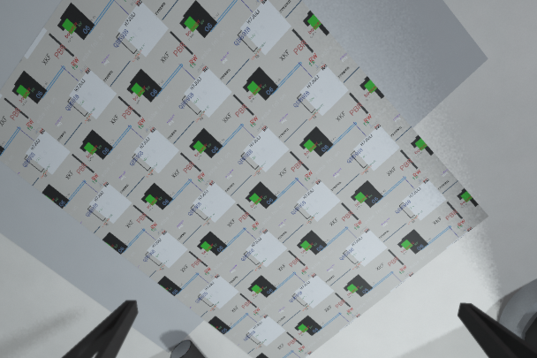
Aiming the tool tip at the sheet of paper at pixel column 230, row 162 without moving forward requires 3.4 centimetres to the left and 1.4 centimetres up.
To line the gripper up with the spot at pixel column 261, row 178, it should move 1.2 centimetres to the left and 0.3 centimetres up.
The range from the camera to the sheet of paper is 25.1 centimetres.
Projected onto the approach axis, the distance from the fingertips to the spot at pixel column 260, row 291 comes to 14.7 centimetres.
Along the tool axis, the spot at pixel column 178, row 43 sits beyond the tool tip by 14.6 centimetres.
Projected onto the approach axis, the distance from the fingertips to the spot at pixel column 261, row 178 comes to 14.7 centimetres.
